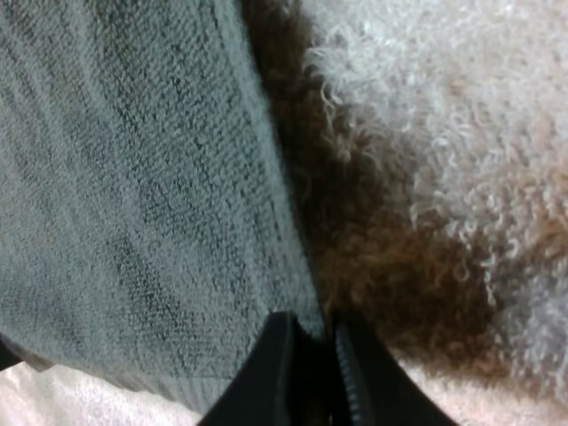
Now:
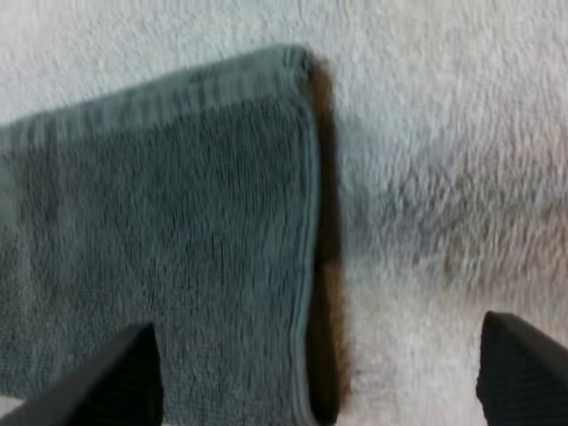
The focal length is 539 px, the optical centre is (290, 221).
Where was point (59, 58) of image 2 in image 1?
out of view
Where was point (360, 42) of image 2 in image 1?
out of view
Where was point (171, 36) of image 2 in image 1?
out of view
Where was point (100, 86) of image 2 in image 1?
out of view
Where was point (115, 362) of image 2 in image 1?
on the gripper
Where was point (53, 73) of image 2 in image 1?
out of view
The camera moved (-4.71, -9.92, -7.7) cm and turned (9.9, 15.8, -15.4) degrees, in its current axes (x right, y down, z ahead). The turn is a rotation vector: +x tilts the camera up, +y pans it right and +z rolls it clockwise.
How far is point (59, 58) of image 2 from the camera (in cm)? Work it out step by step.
Match in image 1: out of view, so can't triangulate
Depth ≈ 29.3 cm
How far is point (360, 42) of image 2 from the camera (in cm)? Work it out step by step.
Match in image 1: out of view, so can't triangulate
Depth ≈ 20.9 cm
